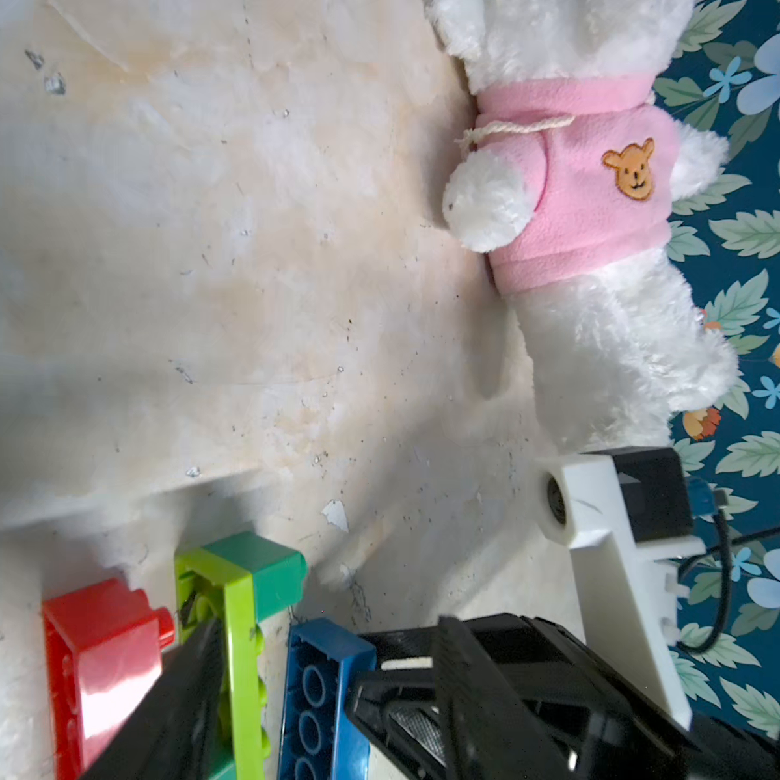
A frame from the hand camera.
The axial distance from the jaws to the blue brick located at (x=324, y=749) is 3 cm.
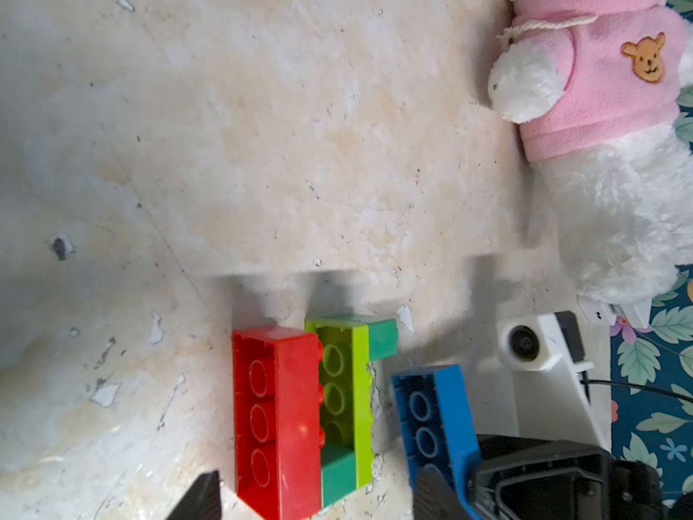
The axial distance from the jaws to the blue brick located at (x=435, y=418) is 8 cm.
